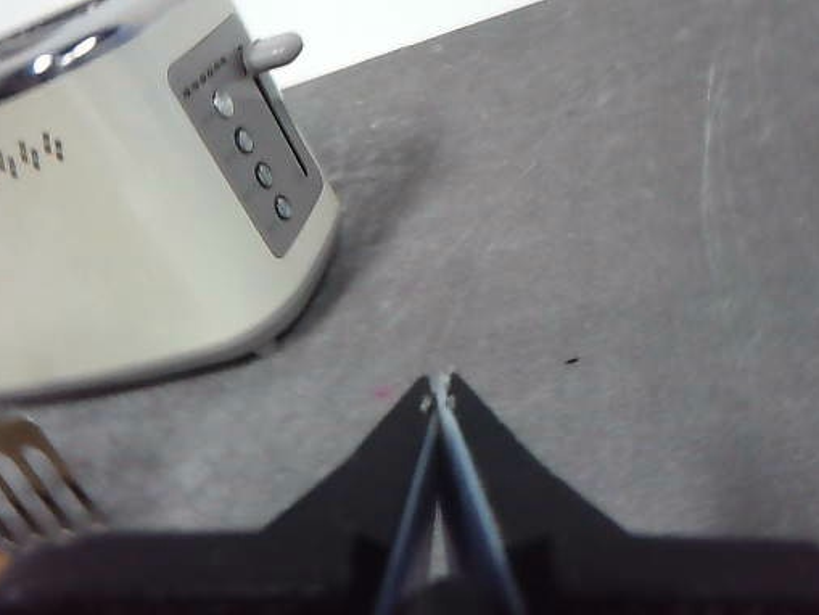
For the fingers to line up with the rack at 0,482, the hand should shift 8.2 in left.
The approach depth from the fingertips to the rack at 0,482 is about 7.0 in.
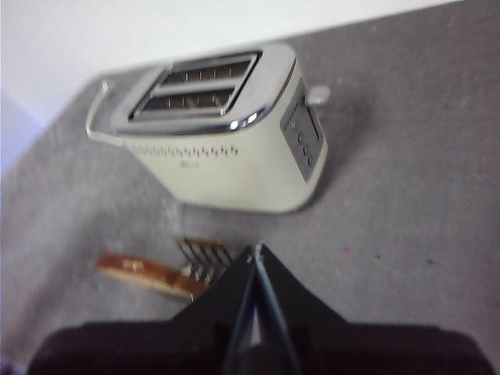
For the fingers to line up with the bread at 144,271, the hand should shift 4.2 in left.
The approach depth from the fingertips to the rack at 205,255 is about 12.1 in.
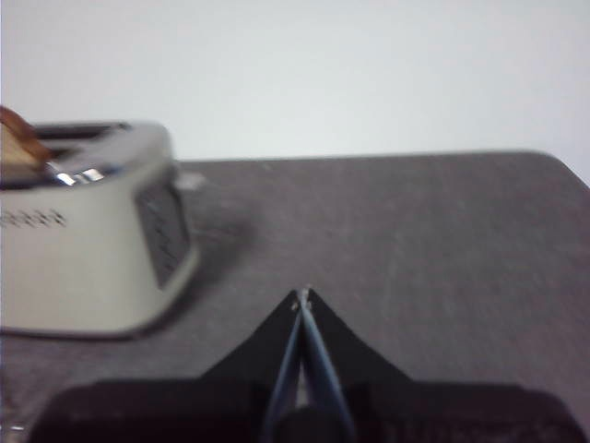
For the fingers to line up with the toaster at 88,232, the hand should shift 6.8 in left.
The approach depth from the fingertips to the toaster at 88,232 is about 8.1 in.
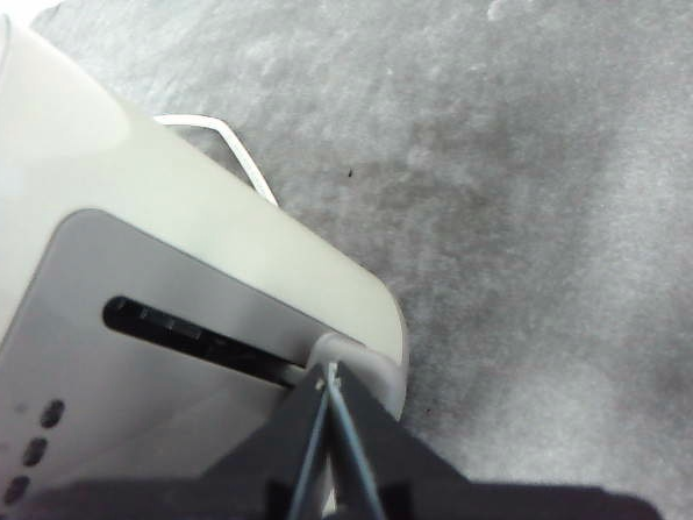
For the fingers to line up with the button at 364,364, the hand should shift 0.4 in right.
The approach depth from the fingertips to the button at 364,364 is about 1.2 in.
